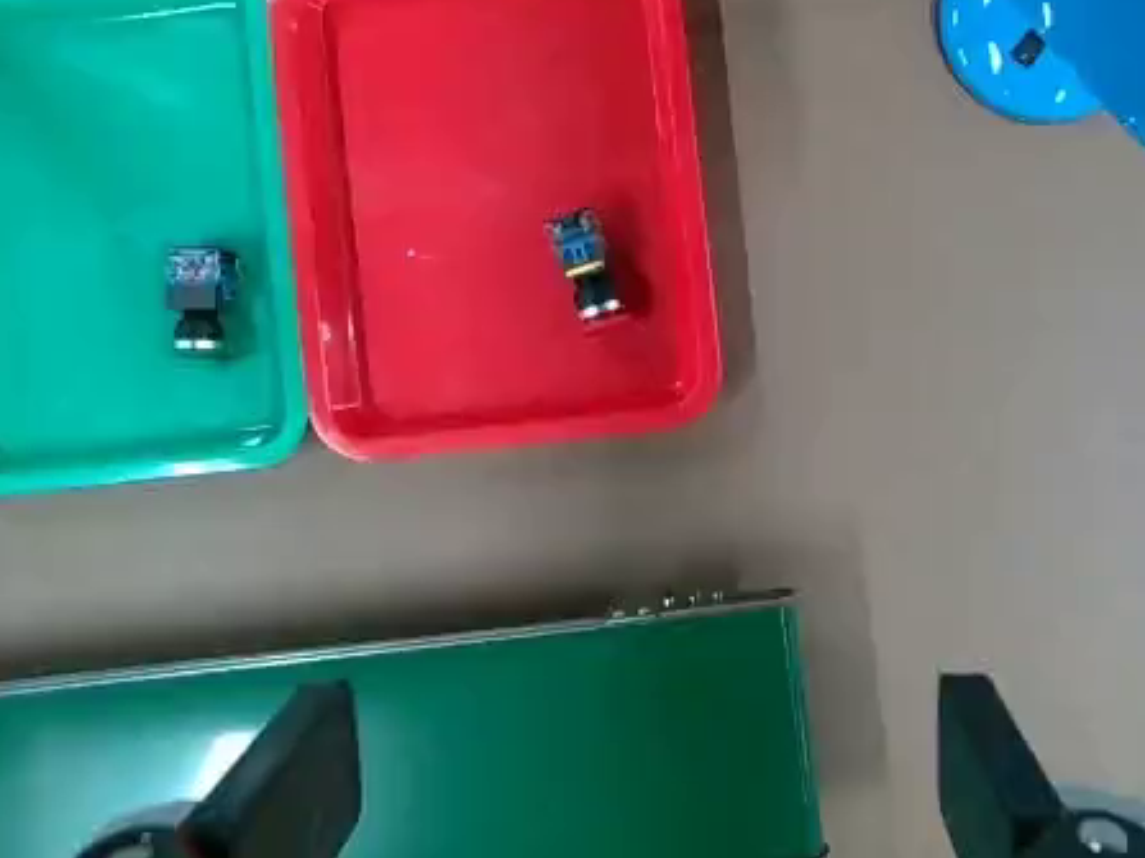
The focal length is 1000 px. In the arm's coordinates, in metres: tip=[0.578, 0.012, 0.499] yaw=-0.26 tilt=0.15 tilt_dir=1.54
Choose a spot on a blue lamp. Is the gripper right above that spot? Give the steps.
Blue lamp: at (1130, 3)
Spot straight below the gripper: (726, 438)
Error right in the image ≈ 0.149 m
Error up in the image ≈ 0.172 m
Image right, in the arm's axes = (cos(yaw), sin(yaw)) = (cos(-0.26), sin(-0.26)) = (0.966, -0.257)
Image up, in the arm's axes = (-sin(yaw), cos(yaw)) = (0.257, 0.966)
Move = error right × image right + error up × image up = 0.149 × (0.966, -0.257) + 0.172 × (0.257, 0.966) = (0.188, 0.128) m
New position = tip + move = (0.578, 0.012) + (0.188, 0.128) = (0.766, 0.140) m
Distance to move = √(0.188² + 0.128²) = 0.227 m
Lined up (within 0.02 m)? 0.227 ≥ 0.02, so no
